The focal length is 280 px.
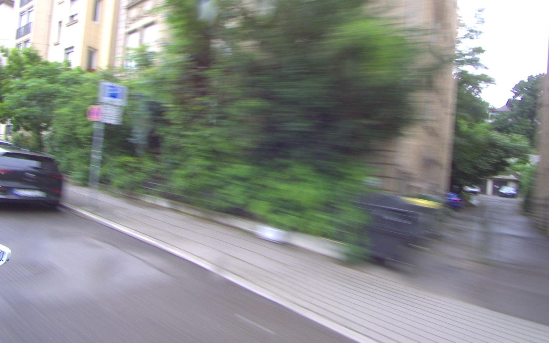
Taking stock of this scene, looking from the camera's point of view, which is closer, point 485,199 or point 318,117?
point 318,117

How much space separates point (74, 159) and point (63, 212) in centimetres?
682

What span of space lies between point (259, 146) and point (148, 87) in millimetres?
2900

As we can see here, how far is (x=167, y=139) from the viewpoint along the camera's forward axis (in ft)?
29.4

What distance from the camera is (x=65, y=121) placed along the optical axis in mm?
12921

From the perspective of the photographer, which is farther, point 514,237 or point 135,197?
point 514,237

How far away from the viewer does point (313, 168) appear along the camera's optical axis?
247 inches

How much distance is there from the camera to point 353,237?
6.14m

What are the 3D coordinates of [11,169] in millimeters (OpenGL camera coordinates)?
(-5553, 198, -5933)

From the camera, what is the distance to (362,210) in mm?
5750

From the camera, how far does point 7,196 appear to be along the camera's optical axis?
5.83 meters

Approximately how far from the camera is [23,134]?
22175 mm

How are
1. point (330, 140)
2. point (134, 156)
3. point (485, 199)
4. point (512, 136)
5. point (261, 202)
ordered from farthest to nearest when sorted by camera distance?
point (485, 199)
point (512, 136)
point (134, 156)
point (261, 202)
point (330, 140)

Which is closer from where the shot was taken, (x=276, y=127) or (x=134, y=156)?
(x=276, y=127)

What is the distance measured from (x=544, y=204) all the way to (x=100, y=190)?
69.8 feet

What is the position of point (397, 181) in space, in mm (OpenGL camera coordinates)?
(3848, -56, -8942)

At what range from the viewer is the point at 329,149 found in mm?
6389

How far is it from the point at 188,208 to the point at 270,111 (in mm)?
4236

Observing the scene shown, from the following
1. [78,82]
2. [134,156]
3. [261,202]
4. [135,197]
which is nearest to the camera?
[261,202]

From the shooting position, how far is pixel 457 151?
104 ft

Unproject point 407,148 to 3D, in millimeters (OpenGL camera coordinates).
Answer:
(4696, 1056, -10046)

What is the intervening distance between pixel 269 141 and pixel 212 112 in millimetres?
3404

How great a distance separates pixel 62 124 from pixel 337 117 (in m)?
12.8
